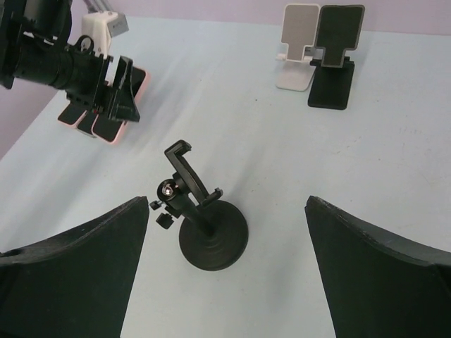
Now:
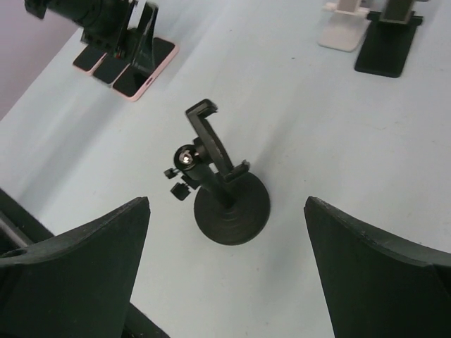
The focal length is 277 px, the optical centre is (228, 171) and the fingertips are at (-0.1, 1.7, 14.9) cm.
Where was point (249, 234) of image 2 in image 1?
[231, 258]
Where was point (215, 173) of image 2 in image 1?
[195, 204]
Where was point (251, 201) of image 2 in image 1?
[231, 227]
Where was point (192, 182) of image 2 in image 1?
[174, 211]
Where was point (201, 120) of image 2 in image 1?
[177, 157]
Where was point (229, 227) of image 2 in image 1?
[213, 253]
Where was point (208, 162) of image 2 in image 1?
[187, 192]
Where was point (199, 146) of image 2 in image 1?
[178, 179]
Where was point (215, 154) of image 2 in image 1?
[192, 185]
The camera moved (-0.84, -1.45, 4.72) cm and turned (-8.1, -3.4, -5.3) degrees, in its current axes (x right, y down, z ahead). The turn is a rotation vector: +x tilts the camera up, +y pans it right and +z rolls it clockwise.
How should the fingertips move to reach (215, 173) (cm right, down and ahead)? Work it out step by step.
Same point in image 1: (195, 204)
Lens distortion: small
Corrected for the turn = (195, 204) rotated by (8.1, 3.4, 5.3) degrees = (211, 162)
Disparity in y = 162 - 173 = -11 px
Pixels from centre = 162 - 171 = -9 px
Depth = (focal length * move down - pixels from centre * move ahead) / disparity = (277 * (-1.45) - (-9) * 4.72) / (-11) = (-401.65 - (-42.48)) / (-11) = -359.17 / (-11) = 32.7 cm
Right of the camera = (x - centre x) * depth / focal length = (215 - 228) * 32.7 / 277 = -1.5 cm
Down from the camera = (y - centre y) * depth / focal length = (173 - 171) * 32.7 / 277 = 0.2 cm
Offset = (right, down, depth) - fingertips = (-1.5, 0.2, 32.7) - (-0.1, 1.7, 14.9) = (-1.4, -1.5, 17.8) cm
Between the fingers? no
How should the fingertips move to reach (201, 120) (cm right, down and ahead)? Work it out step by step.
Same point in image 1: (177, 157)
Lens distortion: small
Corrected for the turn = (177, 157) rotated by (8.1, 3.4, 5.3) degrees = (196, 114)
Disparity in y = 114 - 120 = -6 px, too small to triangulate
Depth by eye: about 23.9 cm
Right of the camera = (x - centre x) * depth / focal length = (201 - 228) * 23.9 / 277 = -2.3 cm
Down from the camera = (y - centre y) * depth / focal length = (120 - 171) * 23.9 / 277 = -4.4 cm
Offset = (right, down, depth) - fingertips = (-2.3, -4.4, 23.9) - (-0.1, 1.7, 14.9) = (-2.2, -6.1, 9.0) cm
Between the fingers? no
